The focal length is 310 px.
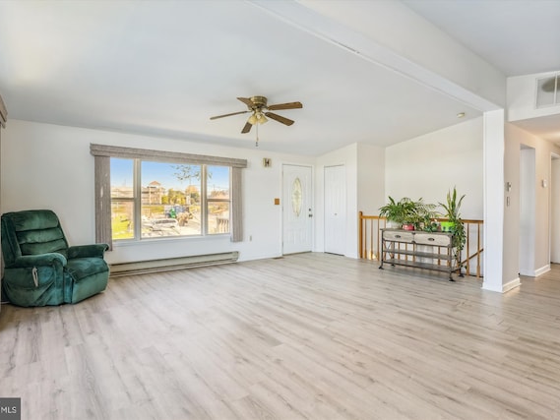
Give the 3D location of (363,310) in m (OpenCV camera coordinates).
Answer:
(0.93, 1.13, 3.55)

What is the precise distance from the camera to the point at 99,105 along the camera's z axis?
13.1 feet

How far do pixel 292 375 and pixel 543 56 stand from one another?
172 inches

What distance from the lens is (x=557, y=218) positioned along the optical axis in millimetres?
6395

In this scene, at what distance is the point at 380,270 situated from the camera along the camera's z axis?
5.70 metres

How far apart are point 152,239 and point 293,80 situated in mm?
3514

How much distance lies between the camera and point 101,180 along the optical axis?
15.4ft

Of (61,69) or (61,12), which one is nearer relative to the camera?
(61,12)

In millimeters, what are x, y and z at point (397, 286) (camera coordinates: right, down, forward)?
(1680, 1107, 4584)

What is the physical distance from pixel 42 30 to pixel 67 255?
284cm

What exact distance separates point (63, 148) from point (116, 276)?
2116 millimetres

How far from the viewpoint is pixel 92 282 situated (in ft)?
12.5

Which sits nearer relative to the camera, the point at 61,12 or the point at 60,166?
the point at 61,12

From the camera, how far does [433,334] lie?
2916 millimetres

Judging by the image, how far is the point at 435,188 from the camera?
262 inches

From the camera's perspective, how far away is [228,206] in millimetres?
6295

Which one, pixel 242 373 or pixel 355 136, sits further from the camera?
pixel 355 136

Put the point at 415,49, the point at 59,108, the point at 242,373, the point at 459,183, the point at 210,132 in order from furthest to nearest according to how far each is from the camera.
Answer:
the point at 459,183, the point at 210,132, the point at 59,108, the point at 415,49, the point at 242,373

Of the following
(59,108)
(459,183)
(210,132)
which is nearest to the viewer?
(59,108)

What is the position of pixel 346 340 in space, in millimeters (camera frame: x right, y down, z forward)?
(580, 1142, 2756)

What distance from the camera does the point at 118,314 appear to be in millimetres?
3345

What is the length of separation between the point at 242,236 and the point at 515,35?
497cm

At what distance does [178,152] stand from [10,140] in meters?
2.33
